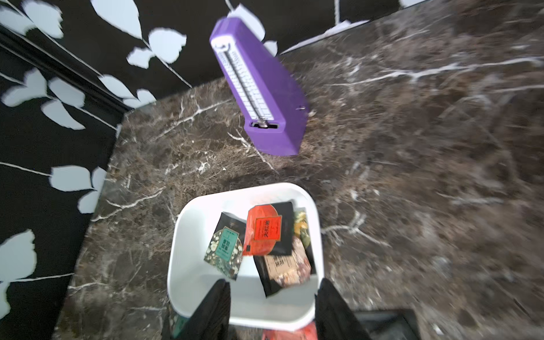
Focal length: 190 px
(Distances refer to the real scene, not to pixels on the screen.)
**Question:** dist the spot at (125, 121) to the spot at (430, 127)?
**Answer:** 83.5 cm

**Question:** what depth is the spot at (168, 209) at
**Answer:** 43.9 cm

**Question:** How much distance lies between the spot at (149, 82) and the spot at (188, 74), point to point?
**Answer:** 13.7 cm

**Question:** how much deeper in the frame is the spot at (125, 121) than the spot at (188, 74)
**Answer:** 11.9 cm

**Question:** What's the length of the vector from the spot at (429, 21) to the spot at (168, 209)?
**Answer:** 60.8 cm

